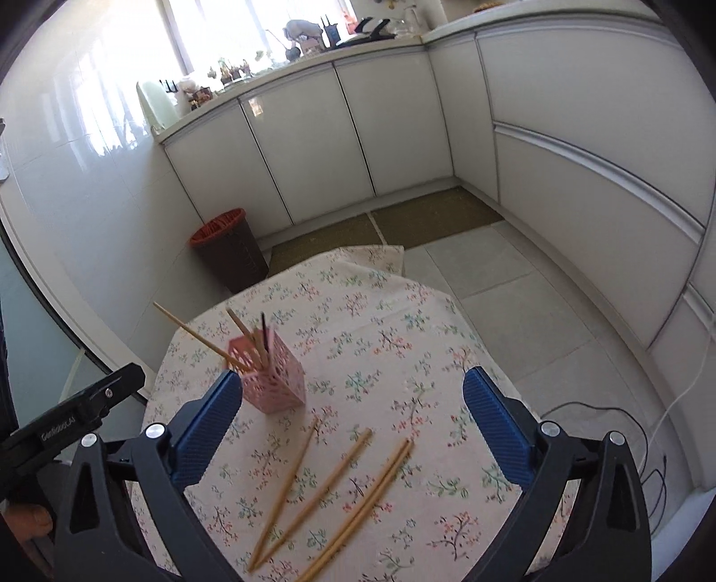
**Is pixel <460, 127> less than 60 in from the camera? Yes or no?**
Yes

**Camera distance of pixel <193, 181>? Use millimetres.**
1004

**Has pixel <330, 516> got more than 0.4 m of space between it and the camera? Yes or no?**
No

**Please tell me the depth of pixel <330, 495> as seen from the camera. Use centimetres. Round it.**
25

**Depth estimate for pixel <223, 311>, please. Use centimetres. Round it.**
57

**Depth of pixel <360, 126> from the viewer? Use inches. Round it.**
39

